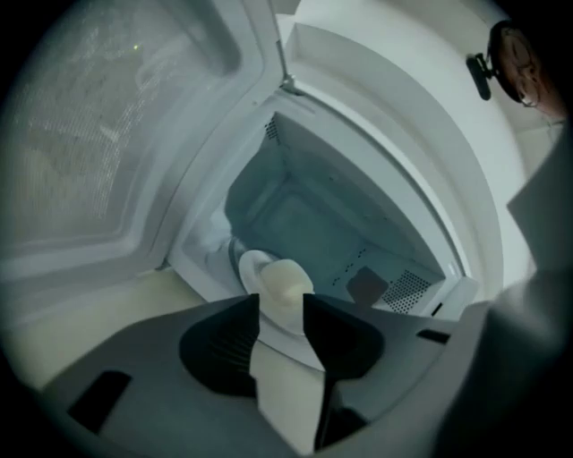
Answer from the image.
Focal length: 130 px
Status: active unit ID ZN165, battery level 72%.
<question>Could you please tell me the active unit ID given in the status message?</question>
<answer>ZN165</answer>
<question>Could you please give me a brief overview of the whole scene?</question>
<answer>A gripper with dark fingertips is facing what looks like an open microwave with its door swung to the left. A pale, rounded item rests on a white dish at the front of the opening. The surroundings are mostly white, and the corners of the view are dark.</answer>
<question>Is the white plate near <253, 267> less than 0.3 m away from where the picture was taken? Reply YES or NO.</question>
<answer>YES.</answer>
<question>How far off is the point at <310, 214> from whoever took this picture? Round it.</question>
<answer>0.34 m.</answer>
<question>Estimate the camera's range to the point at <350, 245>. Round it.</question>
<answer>0.33 m.</answer>
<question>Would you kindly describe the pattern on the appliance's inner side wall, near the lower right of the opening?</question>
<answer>It has a patch of small dark holes arranged in a regular grid.</answer>
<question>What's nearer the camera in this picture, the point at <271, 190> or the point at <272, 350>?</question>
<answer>The point at <272, 350>.</answer>
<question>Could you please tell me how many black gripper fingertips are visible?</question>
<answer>Two fingertips.</answer>
